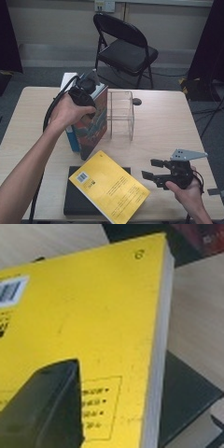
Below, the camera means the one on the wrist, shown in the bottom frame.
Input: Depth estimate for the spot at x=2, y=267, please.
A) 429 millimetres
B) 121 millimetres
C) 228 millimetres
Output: A
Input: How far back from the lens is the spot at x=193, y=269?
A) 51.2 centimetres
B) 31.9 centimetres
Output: B
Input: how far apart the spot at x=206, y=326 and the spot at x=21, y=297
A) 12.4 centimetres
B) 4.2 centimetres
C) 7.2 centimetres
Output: A
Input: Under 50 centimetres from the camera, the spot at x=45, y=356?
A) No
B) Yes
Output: B
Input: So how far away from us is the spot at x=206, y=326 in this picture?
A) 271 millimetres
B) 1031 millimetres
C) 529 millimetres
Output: A
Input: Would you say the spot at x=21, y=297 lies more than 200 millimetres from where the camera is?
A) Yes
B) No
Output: A
